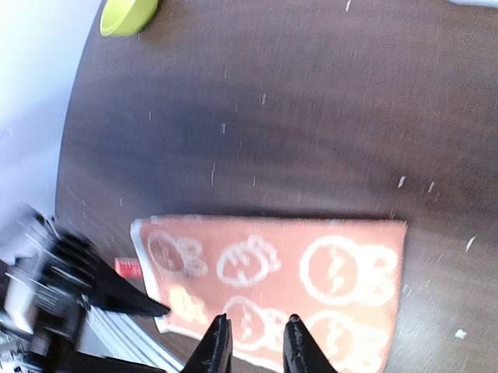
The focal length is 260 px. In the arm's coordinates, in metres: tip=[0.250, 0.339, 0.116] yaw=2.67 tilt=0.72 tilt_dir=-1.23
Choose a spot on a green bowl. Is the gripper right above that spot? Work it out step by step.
Green bowl: at (128, 14)
Where the gripper would land: (333, 266)
Error right in the picture ≈ -0.230 m
Error up in the picture ≈ 0.301 m
Picture right, in the arm's axes = (cos(yaw), sin(yaw)) = (cos(2.67), sin(2.67)) = (-0.891, 0.454)
Picture up, in the arm's axes = (-sin(yaw), cos(yaw)) = (-0.454, -0.891)
Move = error right × picture right + error up × picture up = -0.230 × (-0.891, 0.454) + 0.301 × (-0.454, -0.891) = (0.068, -0.373) m
Goal = tip + move = (0.250, 0.339) + (0.068, -0.373) = (0.318, -0.034) m
Length of the move = √(0.068² + (-0.373)²) = 0.379 m
Lined up (within 0.02 m)? 0.379 ≥ 0.02, so no
